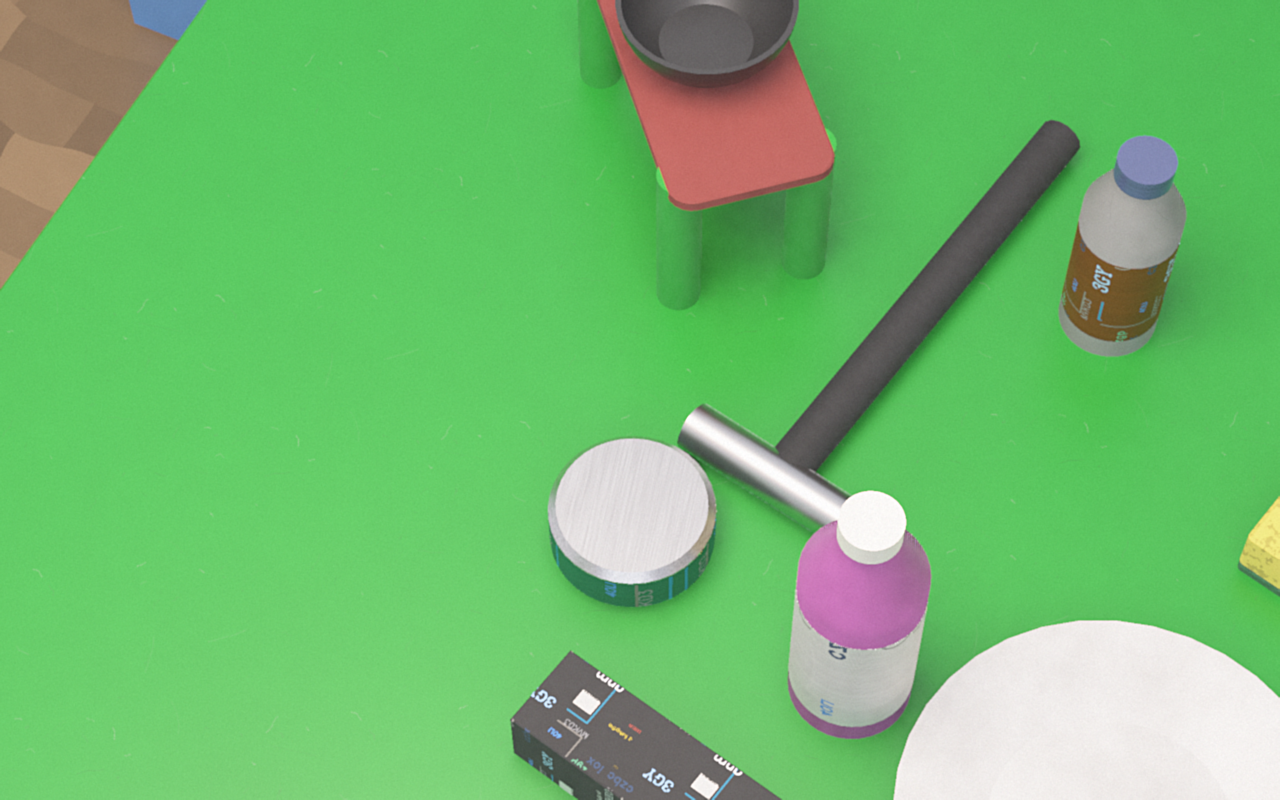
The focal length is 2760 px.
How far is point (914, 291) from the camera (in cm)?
146.9
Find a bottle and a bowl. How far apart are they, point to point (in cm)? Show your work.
Bottle: at (1124, 251), depth ≈ 139.2 cm
Bowl: at (707, 37), depth ≈ 144.5 cm
Difference in the image plane ≈ 23.9 cm
Depth difference = 144.5 - 139.2 = 5.3 cm
Straight-line distance = √(difference in the image plane² + depth difference²) = √(23.9² + 5.3²) = 24.5 cm
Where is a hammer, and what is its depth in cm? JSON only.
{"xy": [878, 353], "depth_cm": 144.8}
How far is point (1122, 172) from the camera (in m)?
1.364
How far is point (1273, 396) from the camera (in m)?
1.463
